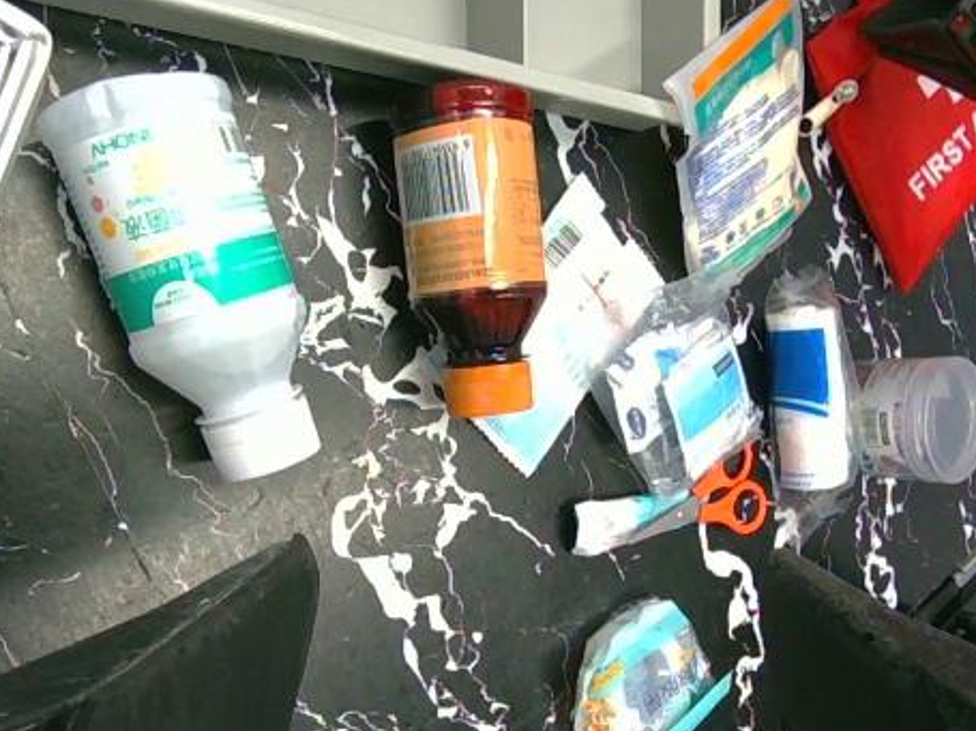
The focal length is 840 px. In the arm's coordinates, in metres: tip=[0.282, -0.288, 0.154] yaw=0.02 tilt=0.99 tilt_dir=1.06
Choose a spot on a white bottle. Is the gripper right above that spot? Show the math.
White bottle: pixel (151, 153)
Where the gripper would land: (267, 497)
Error right in the picture ~ -0.041 m
Error up in the picture ~ 0.087 m
Picture right, in the arm's axes = (cos(yaw), sin(yaw)) = (cos(0.02), sin(0.02)) = (1.000, 0.020)
Picture up, in the arm's axes = (-sin(yaw), cos(yaw)) = (-0.020, 1.000)
Move = error right * picture right + error up * picture up = -0.041 * (1.000, 0.020) + 0.087 * (-0.020, 1.000) = (-0.043, 0.086) m
New position = tip + move = (0.282, -0.288) + (-0.043, 0.086) = (0.239, -0.202) m
Length of the move = sqrt((-0.043)**2 + 0.086**2) = 0.096 m
Lined up (within 0.02 m)? 0.096 >= 0.02, so no
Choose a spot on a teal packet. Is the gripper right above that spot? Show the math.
Teal packet: pixel (646, 687)
Where the gripper would land: (267, 497)
Error right in the picture ~ 0.147 m
Error up in the picture ~ -0.085 m
Picture right, in the arm's axes = (cos(yaw), sin(yaw)) = (cos(0.02), sin(0.02)) = (1.000, 0.020)
Picture up, in the arm's axes = (-sin(yaw), cos(yaw)) = (-0.020, 1.000)
Move = error right * picture right + error up * picture up = 0.147 * (1.000, 0.020) + (-0.085) * (-0.020, 1.000) = (0.149, -0.082) m
New position = tip + move = (0.282, -0.288) + (0.149, -0.082) = (0.431, -0.370) m
Length of the move = sqrt(0.149**2 + (-0.082)**2) = 0.170 m
Lined up (within 0.02 m)? 0.170 >= 0.02, so no
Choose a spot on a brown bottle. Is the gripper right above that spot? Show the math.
Brown bottle: pixel (464, 153)
Where the gripper would land: (267, 497)
Error right in the picture ~ 0.043 m
Error up in the picture ~ 0.101 m
Picture right, in the arm's axes = (cos(yaw), sin(yaw)) = (cos(0.02), sin(0.02)) = (1.000, 0.020)
Picture up, in the arm's axes = (-sin(yaw), cos(yaw)) = (-0.020, 1.000)
Move = error right * picture right + error up * picture up = 0.043 * (1.000, 0.020) + 0.101 * (-0.020, 1.000) = (0.041, 0.102) m
New position = tip + move = (0.282, -0.288) + (0.041, 0.102) = (0.323, -0.186) m
Length of the move = sqrt(0.041**2 + 0.102**2) = 0.110 m
Lined up (within 0.02 m)? 0.110 >= 0.02, so no
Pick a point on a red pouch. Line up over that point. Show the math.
Red pouch: pixel (923, 151)
Where the gripper would land: (267, 497)
Error right in the picture ~ 0.317 m
Error up in the picture ~ 0.156 m
Picture right, in the arm's axes = (cos(yaw), sin(yaw)) = (cos(0.02), sin(0.02)) = (1.000, 0.020)
Picture up, in the arm's axes = (-sin(yaw), cos(yaw)) = (-0.020, 1.000)
Move = error right * picture right + error up * picture up = 0.317 * (1.000, 0.020) + 0.156 * (-0.020, 1.000) = (0.314, 0.162) m
New position = tip + move = (0.282, -0.288) + (0.314, 0.162) = (0.596, -0.126) m
Length of the move = sqrt(0.314**2 + 0.162**2) = 0.353 m
Already lined up (within 0.02 m)? 0.353 >= 0.02, so no
